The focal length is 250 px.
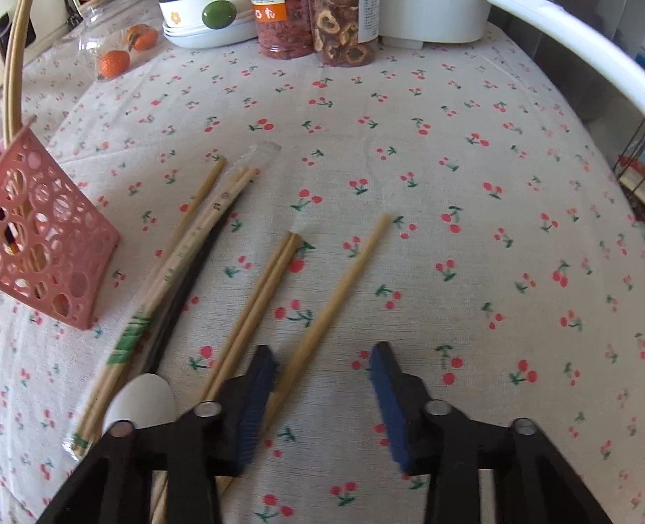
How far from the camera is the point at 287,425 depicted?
4.44 inches

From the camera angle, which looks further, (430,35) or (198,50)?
(198,50)

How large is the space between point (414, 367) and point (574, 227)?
147mm

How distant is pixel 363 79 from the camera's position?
20.5 cm

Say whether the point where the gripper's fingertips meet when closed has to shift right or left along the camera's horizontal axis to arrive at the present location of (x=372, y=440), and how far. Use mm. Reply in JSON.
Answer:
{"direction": "right", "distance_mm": 19}

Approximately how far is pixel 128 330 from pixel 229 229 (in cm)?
7.5

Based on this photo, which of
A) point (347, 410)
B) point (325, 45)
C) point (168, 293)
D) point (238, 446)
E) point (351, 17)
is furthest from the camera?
point (325, 45)

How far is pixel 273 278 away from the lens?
138mm

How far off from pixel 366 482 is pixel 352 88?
9.83 inches

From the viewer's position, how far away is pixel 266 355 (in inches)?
4.31

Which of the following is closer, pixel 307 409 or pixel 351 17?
pixel 307 409

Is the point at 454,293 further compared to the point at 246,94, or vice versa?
the point at 246,94

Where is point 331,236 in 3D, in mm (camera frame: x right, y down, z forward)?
(4, -18, 149)

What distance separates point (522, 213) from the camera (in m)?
0.150

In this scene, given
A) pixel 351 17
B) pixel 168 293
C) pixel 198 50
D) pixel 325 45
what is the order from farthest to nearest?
pixel 198 50 > pixel 325 45 > pixel 351 17 > pixel 168 293

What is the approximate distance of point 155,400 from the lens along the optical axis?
11.2 cm

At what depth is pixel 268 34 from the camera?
20.2cm

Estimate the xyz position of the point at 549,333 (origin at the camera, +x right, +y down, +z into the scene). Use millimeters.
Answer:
(117, 32, 120)

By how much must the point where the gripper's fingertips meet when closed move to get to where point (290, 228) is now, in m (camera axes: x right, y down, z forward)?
(-0.018, -0.058, 0.022)

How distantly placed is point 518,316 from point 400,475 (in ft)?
0.308

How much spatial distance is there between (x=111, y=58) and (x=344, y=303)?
40.6cm

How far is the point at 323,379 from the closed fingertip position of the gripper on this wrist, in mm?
12

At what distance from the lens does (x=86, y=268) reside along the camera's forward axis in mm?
130

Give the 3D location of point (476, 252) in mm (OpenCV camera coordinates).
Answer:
(79, -10, 142)

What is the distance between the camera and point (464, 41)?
8.53 inches

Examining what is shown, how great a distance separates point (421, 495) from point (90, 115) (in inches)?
16.53

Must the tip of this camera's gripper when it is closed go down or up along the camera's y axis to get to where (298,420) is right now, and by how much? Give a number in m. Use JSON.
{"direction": "down", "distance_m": 0.026}
